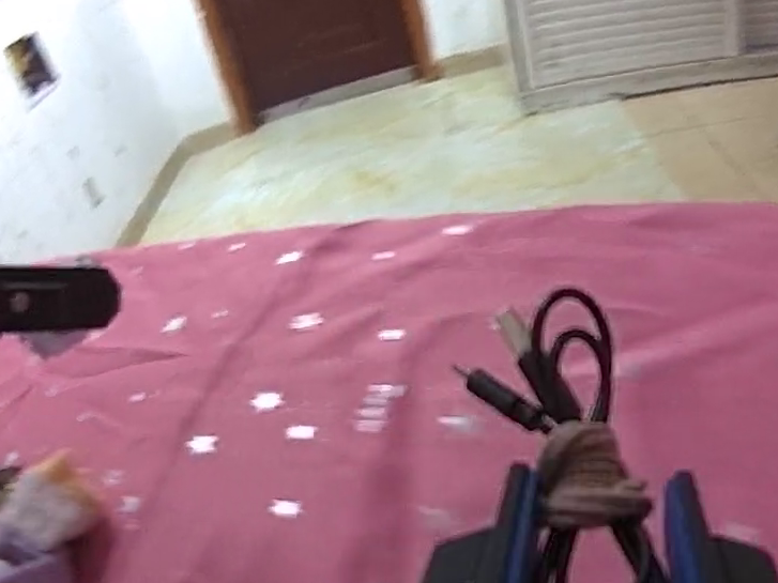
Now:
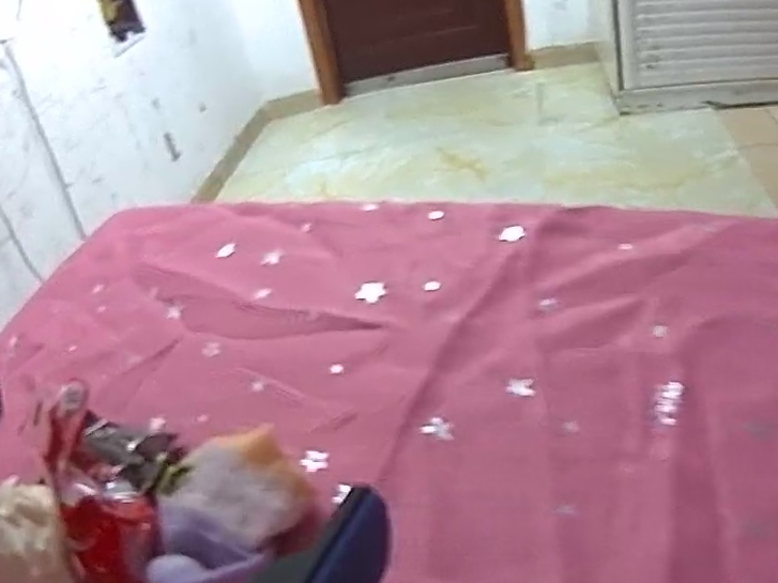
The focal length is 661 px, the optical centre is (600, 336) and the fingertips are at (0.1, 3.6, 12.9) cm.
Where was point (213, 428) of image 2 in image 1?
[41, 457]
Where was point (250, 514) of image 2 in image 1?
[45, 524]
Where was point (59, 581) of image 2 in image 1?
out of view
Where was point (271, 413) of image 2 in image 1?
[86, 440]
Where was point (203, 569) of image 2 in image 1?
[11, 568]
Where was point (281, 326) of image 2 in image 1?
[106, 363]
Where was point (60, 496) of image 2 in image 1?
out of view
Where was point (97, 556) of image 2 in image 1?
out of view
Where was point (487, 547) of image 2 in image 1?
[221, 547]
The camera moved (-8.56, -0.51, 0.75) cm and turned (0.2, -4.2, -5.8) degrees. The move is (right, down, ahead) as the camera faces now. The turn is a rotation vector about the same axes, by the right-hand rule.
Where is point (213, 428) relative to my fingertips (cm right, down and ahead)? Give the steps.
Same point in image 1: (41, 457)
Lens distortion: too large to triangulate
Depth by eye ≈ 23.2 cm
Right of the camera ≈ -15.6 cm
Down from the camera ≈ 3.7 cm
Offset = (right, down, depth) - fingertips = (-15.6, 3.7, 23.2) - (0.1, 3.6, 12.9) = (-15.7, 0.1, 10.3) cm
Is that point where the fingertips would close? no
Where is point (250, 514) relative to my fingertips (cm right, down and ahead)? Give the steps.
Same point in image 1: (45, 524)
Lens distortion: too large to triangulate
Depth by eye ≈ 17.4 cm
Right of the camera ≈ -10.6 cm
Down from the camera ≈ 5.4 cm
Offset = (right, down, depth) - fingertips = (-10.6, 5.4, 17.4) - (0.1, 3.6, 12.9) = (-10.7, 1.8, 4.5) cm
Is that point where the fingertips would close? no
